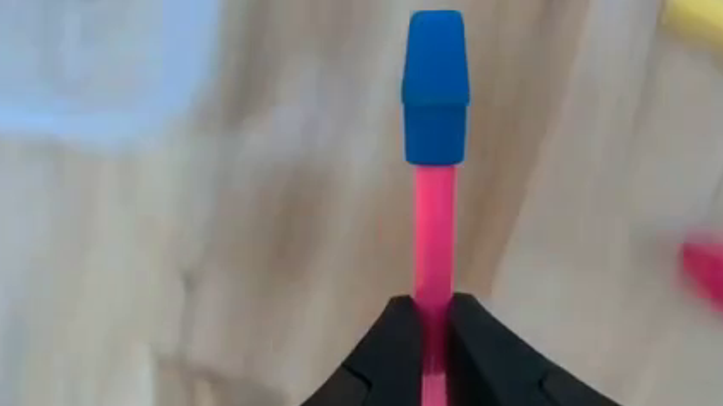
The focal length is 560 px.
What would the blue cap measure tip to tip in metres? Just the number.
0.024
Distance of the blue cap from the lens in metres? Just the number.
0.087
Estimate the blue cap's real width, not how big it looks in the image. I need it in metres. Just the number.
0.010
